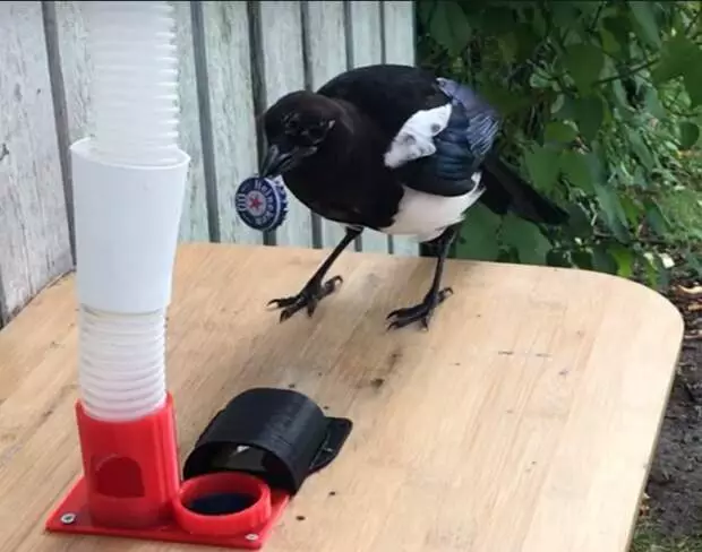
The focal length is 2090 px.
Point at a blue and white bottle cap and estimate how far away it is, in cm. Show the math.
Pixel: (262, 203)
Opposite edges: (246, 179), (276, 227)
Span in the image = sqrt((276 - 246)^2 + (227 - 179)^2) = 57 px
True span ≈ 3.3 cm
Depth = focal length * true span / span in the image = 2090 * 3.3 / 57 = 121.0 cm
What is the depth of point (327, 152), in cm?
119.9
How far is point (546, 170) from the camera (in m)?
1.53
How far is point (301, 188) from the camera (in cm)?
122.2
